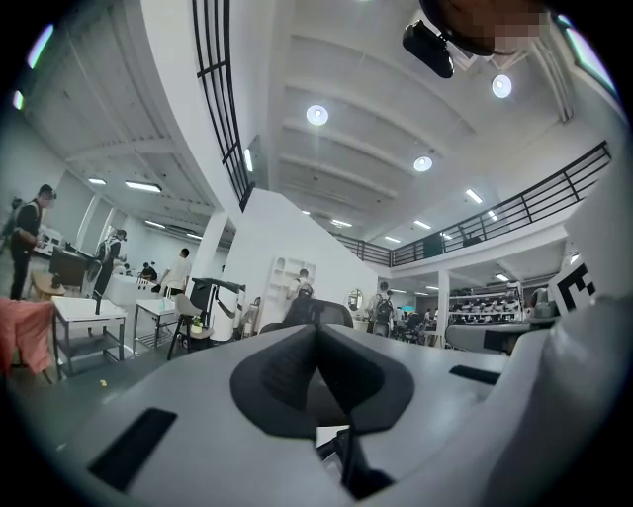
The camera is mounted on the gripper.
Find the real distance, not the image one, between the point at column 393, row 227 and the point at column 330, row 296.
They're about 5.39 m apart.
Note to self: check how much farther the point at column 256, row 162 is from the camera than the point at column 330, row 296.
Approximately 1.54 m.
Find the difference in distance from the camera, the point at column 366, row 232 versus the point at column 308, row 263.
Around 5.11 m, I think.
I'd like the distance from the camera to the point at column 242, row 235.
Somewhere near 3.55 m.
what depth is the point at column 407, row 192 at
It's 5.90 m away.
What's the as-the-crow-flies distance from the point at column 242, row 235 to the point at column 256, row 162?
Best guess: 3.35 m.
